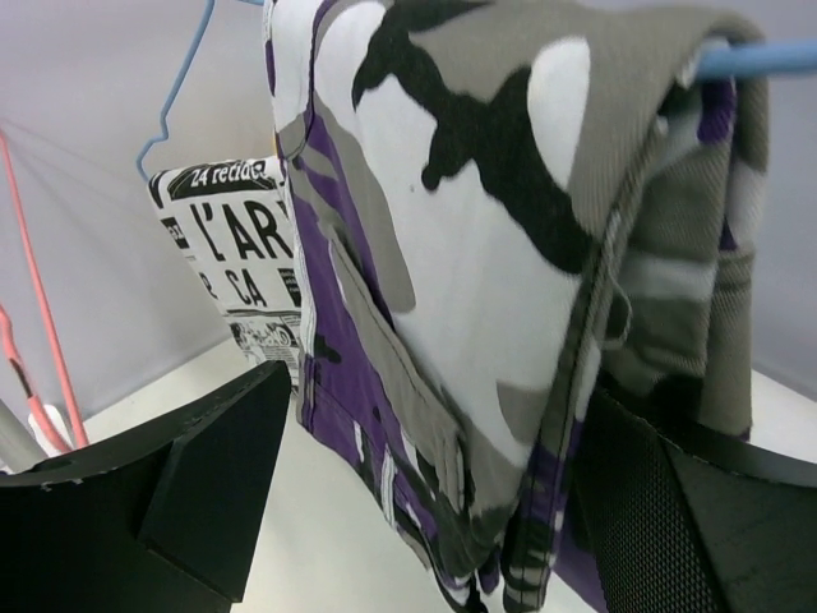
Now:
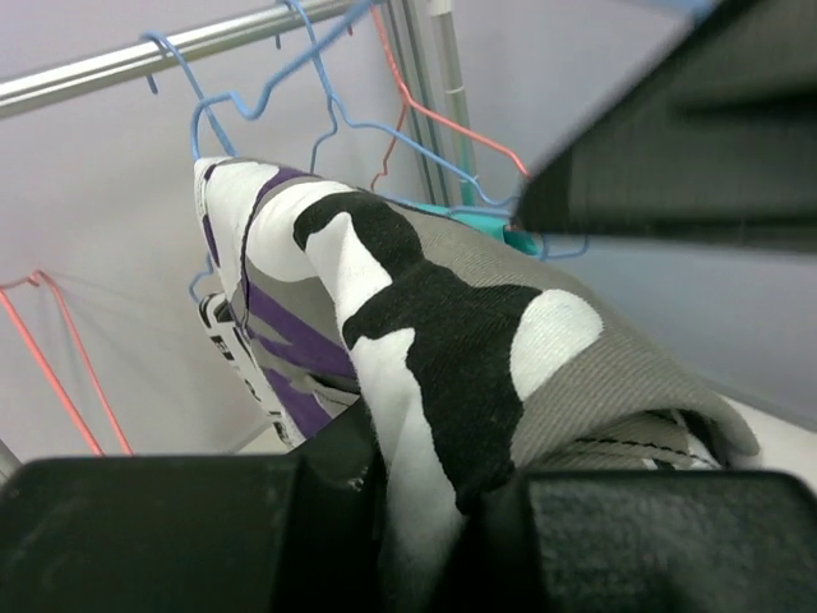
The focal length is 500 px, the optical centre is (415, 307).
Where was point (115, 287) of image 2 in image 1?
[68, 147]
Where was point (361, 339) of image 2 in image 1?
moved
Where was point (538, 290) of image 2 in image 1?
moved
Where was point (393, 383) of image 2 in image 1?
moved
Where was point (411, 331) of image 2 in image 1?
moved
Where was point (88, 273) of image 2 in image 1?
[35, 123]
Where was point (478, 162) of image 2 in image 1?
hidden
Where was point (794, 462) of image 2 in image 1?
[793, 438]
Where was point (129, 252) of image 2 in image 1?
[86, 107]
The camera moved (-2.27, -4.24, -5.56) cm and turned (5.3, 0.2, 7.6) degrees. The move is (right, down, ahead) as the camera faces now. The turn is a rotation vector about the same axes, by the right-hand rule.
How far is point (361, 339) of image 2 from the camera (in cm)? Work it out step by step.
In image 1: it moved, so can't triangulate
Depth by eye ≈ 8.8 cm
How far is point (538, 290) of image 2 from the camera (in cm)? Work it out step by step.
In image 1: it moved, so can't triangulate
Depth by eye ≈ 8.1 cm
